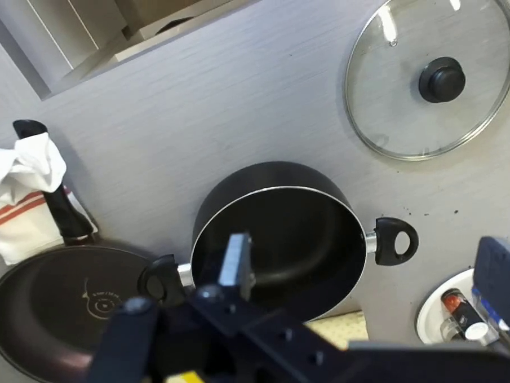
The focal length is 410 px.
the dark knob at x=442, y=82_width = 2.3 inches
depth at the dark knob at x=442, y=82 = 21.5 inches
